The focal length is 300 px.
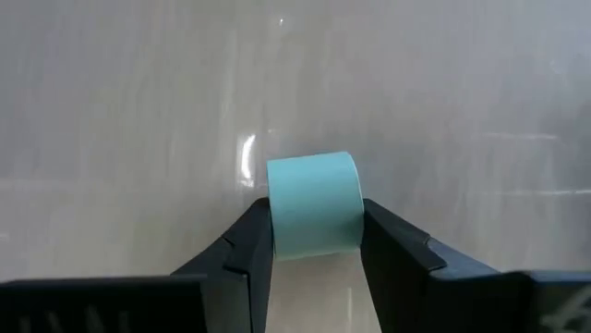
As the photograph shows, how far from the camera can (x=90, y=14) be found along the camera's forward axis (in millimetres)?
126

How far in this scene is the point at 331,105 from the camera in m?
0.121

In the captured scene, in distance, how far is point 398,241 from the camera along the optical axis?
0.244ft

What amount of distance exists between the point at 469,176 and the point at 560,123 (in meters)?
0.042

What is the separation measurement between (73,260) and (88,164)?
0.133 ft

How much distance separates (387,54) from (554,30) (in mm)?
67

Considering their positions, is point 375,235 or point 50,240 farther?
point 50,240

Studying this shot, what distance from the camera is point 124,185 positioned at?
0.123 meters

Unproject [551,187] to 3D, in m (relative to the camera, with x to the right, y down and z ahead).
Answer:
(0.102, 0.009, 0.117)

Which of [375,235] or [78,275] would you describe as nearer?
[375,235]

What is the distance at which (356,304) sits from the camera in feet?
0.388

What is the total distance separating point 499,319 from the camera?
0.044m

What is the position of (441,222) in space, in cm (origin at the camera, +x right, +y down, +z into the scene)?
(5.9, 2.3, 11.8)

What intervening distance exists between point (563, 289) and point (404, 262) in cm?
3.8

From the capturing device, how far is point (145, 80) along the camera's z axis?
0.124 m

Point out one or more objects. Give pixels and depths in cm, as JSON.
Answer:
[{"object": "pale mint block", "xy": [314, 203], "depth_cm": 9.6}]

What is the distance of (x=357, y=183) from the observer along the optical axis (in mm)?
98
